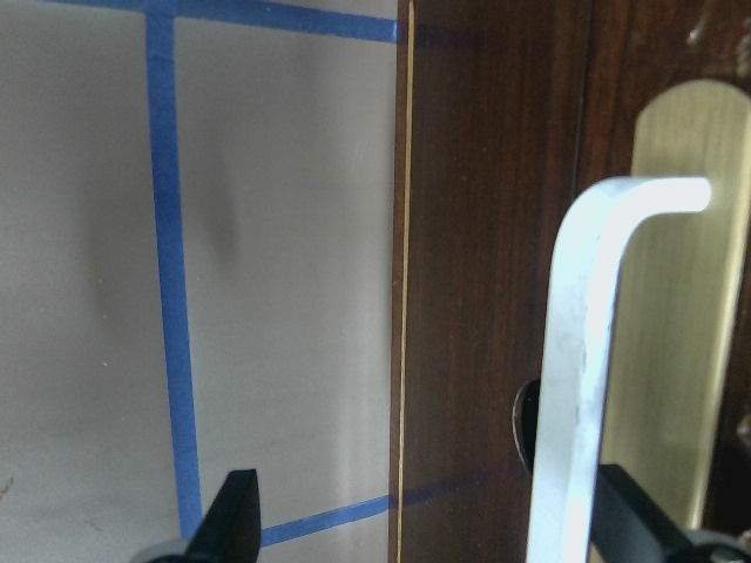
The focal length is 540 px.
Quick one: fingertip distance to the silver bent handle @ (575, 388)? Looks like 6.2 cm.
